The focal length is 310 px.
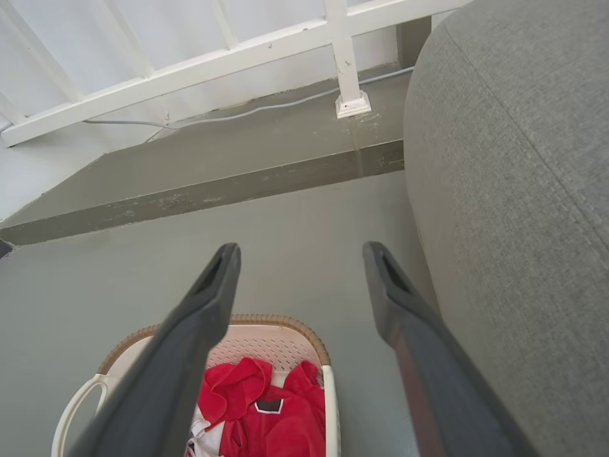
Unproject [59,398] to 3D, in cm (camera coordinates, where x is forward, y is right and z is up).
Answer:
(50.6, -42.2, -29.5)

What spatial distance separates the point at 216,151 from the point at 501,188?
0.658 m

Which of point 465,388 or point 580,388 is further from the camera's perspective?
point 580,388

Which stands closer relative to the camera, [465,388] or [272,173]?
[465,388]

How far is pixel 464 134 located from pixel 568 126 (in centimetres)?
7.0

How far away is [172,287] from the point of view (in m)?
0.597

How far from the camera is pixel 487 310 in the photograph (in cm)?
19.3

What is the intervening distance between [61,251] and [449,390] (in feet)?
3.172

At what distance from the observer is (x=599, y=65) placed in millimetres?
170

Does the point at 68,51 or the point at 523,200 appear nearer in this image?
the point at 523,200

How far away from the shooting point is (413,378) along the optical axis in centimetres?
7.2

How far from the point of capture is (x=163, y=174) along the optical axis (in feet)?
2.415

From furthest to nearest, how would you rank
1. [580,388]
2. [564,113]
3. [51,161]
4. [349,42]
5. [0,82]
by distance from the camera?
[51,161], [0,82], [349,42], [564,113], [580,388]

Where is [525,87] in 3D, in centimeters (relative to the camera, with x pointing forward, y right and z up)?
(19.4, 13.6, 8.7)

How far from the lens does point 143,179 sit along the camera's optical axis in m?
0.747

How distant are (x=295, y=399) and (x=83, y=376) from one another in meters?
0.408

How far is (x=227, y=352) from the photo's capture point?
0.387 m

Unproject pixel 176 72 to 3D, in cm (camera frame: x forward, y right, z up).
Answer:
(61.7, -26.1, 31.7)

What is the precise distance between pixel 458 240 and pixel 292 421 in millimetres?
275

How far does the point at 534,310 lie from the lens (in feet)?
0.509

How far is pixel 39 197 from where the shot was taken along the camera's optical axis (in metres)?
0.844

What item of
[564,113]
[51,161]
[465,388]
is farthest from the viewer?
[51,161]

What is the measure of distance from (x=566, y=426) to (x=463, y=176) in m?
0.153
